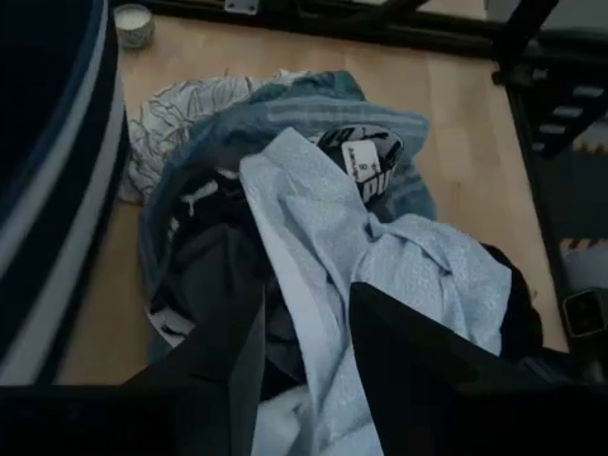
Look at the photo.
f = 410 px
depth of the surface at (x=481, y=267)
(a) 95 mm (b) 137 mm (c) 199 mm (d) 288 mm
d
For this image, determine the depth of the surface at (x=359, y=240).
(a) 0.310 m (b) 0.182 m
a
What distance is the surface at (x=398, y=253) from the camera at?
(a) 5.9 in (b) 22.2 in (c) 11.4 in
c
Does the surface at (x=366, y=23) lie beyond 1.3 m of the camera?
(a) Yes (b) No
b
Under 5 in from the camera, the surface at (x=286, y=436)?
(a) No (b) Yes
a
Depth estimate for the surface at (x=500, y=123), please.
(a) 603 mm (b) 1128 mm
a
